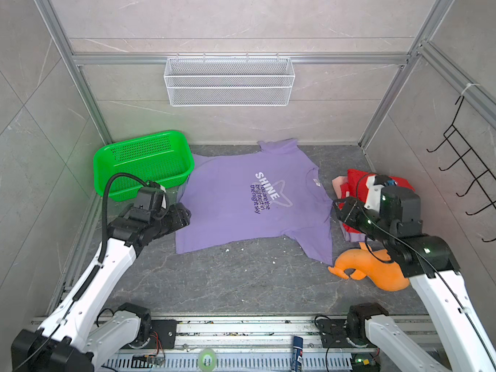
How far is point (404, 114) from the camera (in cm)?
102.7
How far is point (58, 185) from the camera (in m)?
0.882
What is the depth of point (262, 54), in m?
0.926
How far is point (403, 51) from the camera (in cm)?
93.2
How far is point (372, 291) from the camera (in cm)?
82.7
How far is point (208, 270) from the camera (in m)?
0.871
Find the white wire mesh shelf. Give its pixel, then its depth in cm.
(184, 84), 89.7 cm
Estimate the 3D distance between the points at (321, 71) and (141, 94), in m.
0.704
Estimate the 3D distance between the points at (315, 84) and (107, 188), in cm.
84.1
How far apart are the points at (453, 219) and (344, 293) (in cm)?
39.5
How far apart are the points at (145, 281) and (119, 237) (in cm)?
39.4
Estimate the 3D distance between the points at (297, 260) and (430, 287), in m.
0.475
